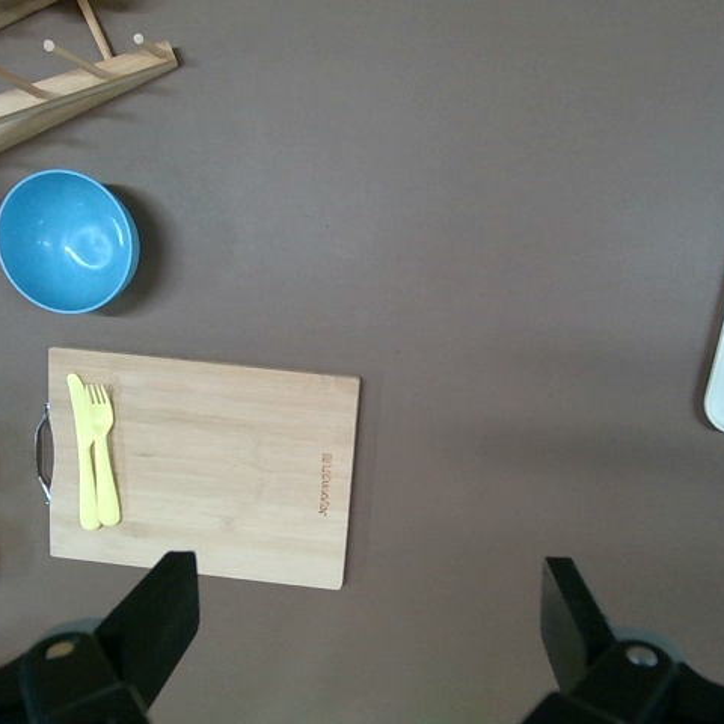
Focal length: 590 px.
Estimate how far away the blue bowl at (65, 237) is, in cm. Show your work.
Physical span ≈ 13.0 cm
Opposite edges: (17, 289), (111, 195)
Span in the image = √((111 - 17)² + (289 - 195)²) = 133 px
Depth = focal length · physical span / span in the image = 590 · 13.0 / 133 = 57.7 cm
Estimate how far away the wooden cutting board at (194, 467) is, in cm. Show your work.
Physical span ≈ 32.5 cm
Opposite edges: (55, 454), (351, 483)
Span in the image = √((351 - 55)² + (483 - 454)²) = 297 px
Depth = focal length · physical span / span in the image = 590 · 32.5 / 297 = 64.6 cm
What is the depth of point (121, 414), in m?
0.621
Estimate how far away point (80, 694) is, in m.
0.088
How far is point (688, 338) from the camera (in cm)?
60.3
